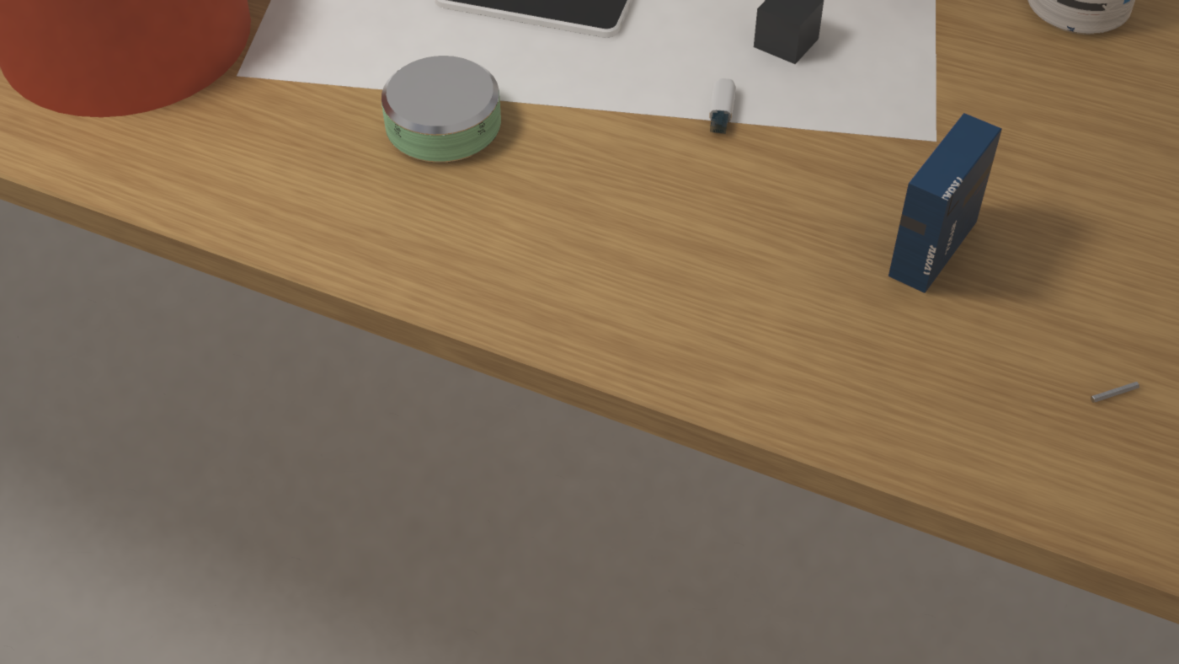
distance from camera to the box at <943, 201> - 93.6 cm.
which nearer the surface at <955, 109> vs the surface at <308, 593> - The surface at <955, 109>.
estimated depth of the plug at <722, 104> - 110.3 cm.
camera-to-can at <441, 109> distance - 106.8 cm.
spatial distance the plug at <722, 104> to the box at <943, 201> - 22.5 cm.
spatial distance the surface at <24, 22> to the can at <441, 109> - 29.7 cm.
